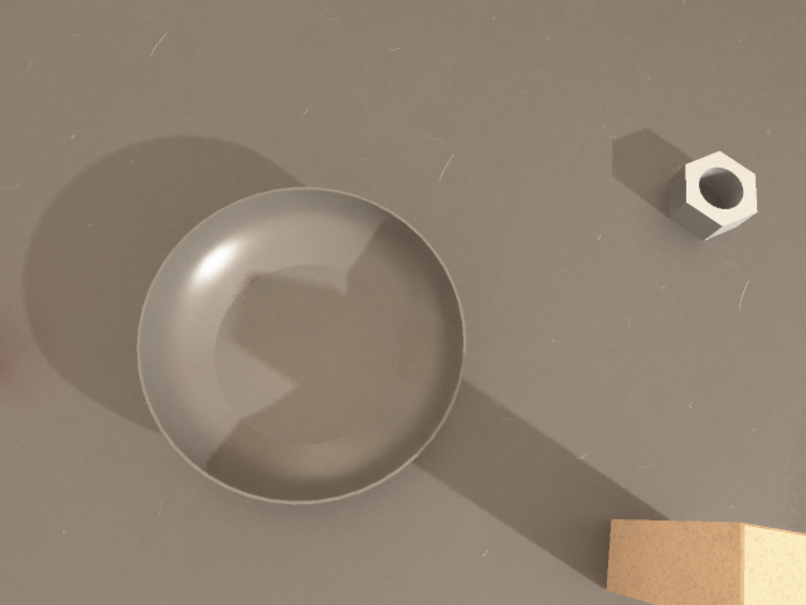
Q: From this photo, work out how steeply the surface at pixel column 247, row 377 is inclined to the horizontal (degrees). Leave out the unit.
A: 0
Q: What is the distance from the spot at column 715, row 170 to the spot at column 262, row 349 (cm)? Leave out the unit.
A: 26
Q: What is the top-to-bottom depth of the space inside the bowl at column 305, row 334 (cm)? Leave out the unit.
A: 3
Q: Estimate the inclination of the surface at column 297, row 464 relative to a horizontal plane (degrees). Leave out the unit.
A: 32
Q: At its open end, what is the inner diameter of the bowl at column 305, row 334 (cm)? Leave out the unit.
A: 14
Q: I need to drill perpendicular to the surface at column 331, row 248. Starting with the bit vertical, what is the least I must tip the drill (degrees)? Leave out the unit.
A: 30
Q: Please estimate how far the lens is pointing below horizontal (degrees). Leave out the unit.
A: 72
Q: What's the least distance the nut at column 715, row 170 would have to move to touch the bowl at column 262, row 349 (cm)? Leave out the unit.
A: 14
